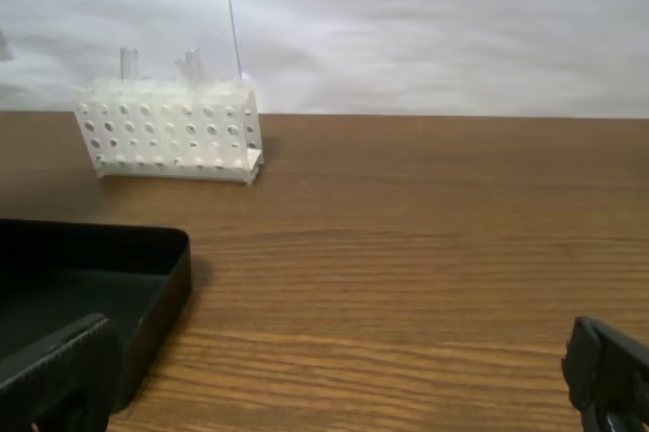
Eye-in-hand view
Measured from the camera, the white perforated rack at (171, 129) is 46.2 centimeters away.
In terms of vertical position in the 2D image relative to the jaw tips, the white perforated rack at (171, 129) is further up.
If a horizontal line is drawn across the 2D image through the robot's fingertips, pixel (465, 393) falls below it.
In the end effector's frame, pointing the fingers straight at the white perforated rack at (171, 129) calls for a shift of 17.7 centimeters to the left and 8.1 centimeters down.
